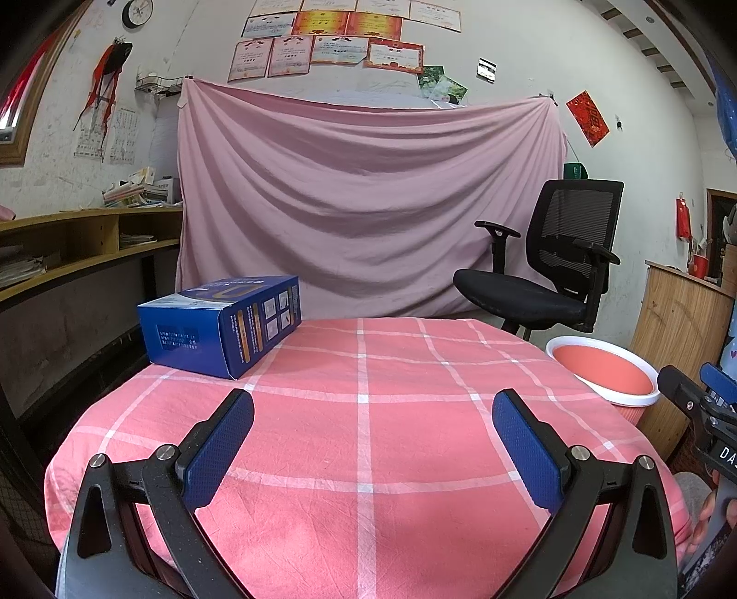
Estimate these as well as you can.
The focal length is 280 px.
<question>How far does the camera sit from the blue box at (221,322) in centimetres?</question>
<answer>23.6 centimeters</answer>
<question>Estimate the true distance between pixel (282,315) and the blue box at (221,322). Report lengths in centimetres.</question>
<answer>12.6 centimeters</answer>
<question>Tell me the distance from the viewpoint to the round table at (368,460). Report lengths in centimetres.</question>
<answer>17.9 centimeters</answer>
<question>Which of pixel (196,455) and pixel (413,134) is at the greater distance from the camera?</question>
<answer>pixel (413,134)</answer>
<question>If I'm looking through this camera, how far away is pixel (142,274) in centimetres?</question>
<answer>107.0 centimeters</answer>
